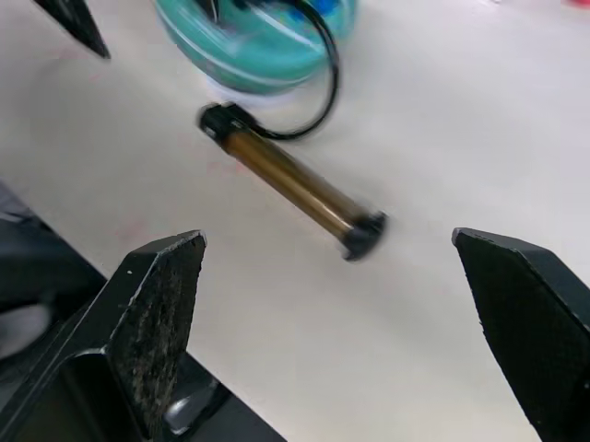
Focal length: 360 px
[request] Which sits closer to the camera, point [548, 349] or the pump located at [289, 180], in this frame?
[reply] Point [548, 349].
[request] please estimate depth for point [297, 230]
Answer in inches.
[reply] About 11.7 in.
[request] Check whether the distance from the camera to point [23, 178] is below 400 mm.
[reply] Yes.
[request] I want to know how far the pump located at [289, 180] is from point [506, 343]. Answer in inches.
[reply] About 8.8 in.
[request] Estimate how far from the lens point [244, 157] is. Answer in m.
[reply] About 0.297 m.
